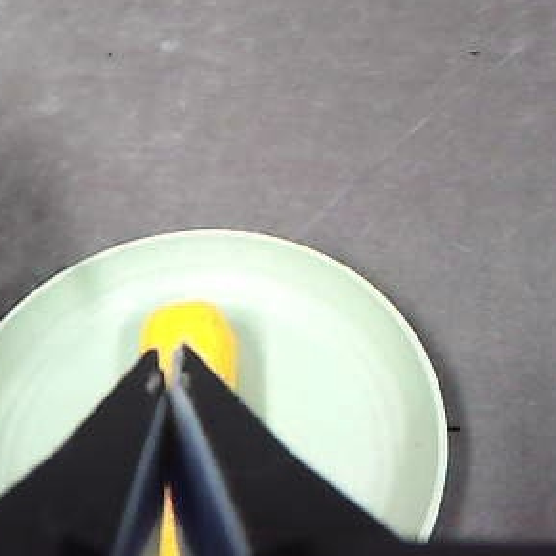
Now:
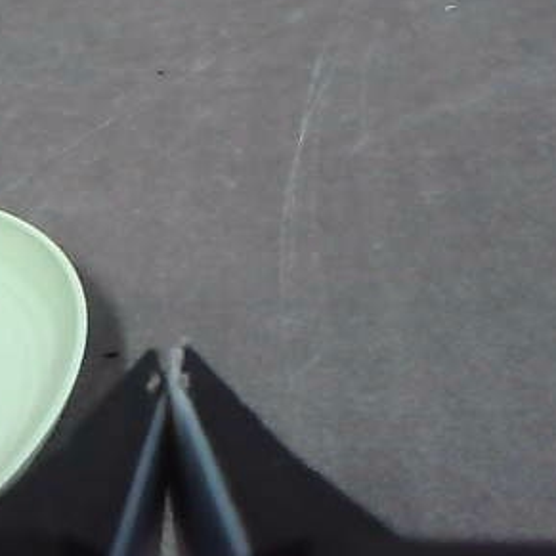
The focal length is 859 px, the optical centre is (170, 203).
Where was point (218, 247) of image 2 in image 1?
[554, 307]
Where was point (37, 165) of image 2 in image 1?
[355, 176]
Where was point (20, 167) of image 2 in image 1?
[338, 177]
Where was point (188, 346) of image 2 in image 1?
[529, 430]
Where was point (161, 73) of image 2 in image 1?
[475, 55]
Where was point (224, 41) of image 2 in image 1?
[544, 9]
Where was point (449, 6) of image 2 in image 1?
out of view
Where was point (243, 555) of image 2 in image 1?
on the gripper
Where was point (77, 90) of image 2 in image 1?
[386, 75]
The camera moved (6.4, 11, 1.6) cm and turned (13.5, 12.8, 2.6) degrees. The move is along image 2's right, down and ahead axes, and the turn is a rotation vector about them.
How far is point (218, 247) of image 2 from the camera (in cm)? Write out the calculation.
Same point in image 1: (554, 307)
Lens distortion: small
Corrected for the turn = (554, 307) rotated by (-13.5, -12.8, -2.6) degrees = (364, 494)
Disparity in y = 494 − 247 = 247 px
Pixels from centre = 494 − 203 = 291 px
Depth = (focal length × move down − pixels from centre × move ahead) ÷ disparity = (859 × 11 − 291 × 1.6) ÷ 247 = (9449 − 465.6) ÷ 247 = 8983.4 ÷ 247 = 36.4 cm
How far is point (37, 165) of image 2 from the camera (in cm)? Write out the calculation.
Same point in image 1: (355, 176)
Lens distortion: small
Corrected for the turn = (355, 176) rotated by (-13.5, -12.8, -2.6) degrees = (164, 376)
Disparity in y = 376 − 165 = 211 px
Pixels from centre = 376 − 203 = 173 px
Depth = (focal length × move down − pixels from centre × move ahead) ÷ disparity = (859 × 11 − 173 × 1.6) ÷ 211 = (9449 − 276.8) ÷ 211 = 9172.2 ÷ 211 = 43.5 cm
